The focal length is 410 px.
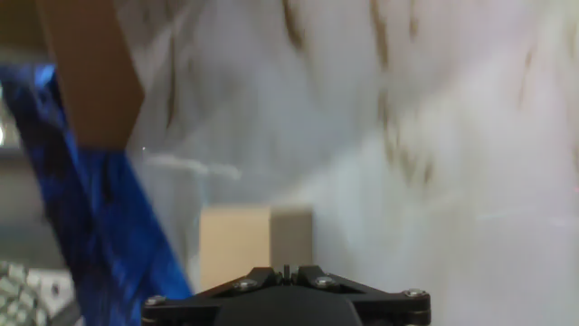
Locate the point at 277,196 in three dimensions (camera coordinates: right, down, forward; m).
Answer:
(-0.012, 0.030, 0.330)

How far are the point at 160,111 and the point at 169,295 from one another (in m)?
0.175

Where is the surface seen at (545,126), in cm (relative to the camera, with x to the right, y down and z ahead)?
(14.7, -1.9, 23.7)

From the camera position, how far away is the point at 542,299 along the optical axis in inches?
9.14

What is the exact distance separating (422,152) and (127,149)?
0.996 ft

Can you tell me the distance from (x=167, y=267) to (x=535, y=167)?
0.307m

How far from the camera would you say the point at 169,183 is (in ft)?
1.293

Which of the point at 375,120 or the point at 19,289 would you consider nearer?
the point at 375,120

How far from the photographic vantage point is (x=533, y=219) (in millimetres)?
237

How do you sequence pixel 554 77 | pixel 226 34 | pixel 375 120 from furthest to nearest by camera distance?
pixel 226 34 > pixel 375 120 > pixel 554 77

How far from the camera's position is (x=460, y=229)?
0.257 m

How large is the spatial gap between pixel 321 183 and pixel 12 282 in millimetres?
434

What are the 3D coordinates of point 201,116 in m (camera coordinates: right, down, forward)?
(-0.084, -0.040, 0.379)

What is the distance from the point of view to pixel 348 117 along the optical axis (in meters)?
0.302

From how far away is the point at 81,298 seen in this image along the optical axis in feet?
1.308

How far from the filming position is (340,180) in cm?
30.2

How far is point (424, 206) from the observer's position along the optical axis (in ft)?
0.883

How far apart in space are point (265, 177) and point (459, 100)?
0.158 m

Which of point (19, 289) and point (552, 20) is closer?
point (552, 20)

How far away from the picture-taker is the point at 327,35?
317mm

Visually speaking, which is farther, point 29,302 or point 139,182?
point 29,302

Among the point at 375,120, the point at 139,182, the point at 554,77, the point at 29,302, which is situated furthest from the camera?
the point at 29,302

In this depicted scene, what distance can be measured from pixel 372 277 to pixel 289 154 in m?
0.112
